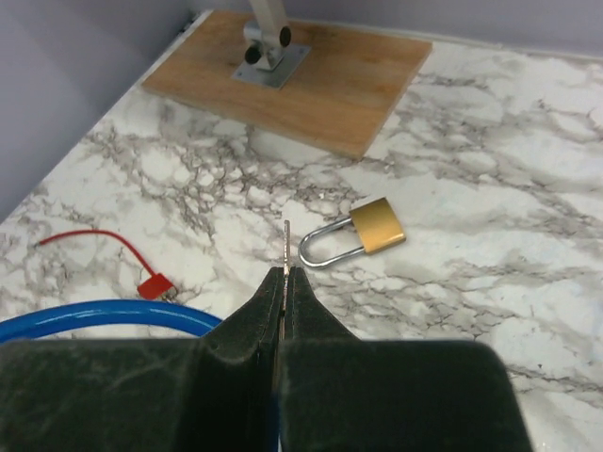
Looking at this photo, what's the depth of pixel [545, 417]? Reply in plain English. 29.7 centimeters from the camera.
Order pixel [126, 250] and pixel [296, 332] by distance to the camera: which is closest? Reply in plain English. Pixel [296, 332] is closer to the camera.
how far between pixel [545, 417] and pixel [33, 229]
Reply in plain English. They're about 68.2 centimeters apart.
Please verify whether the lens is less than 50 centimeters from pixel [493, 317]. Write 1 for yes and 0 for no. 1
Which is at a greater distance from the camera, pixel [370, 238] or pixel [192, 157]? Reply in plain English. Pixel [192, 157] is the farther one.
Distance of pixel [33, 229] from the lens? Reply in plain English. It's roughly 56.0 centimeters from the lens.
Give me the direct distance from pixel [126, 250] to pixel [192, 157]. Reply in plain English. Around 16.2 centimeters.
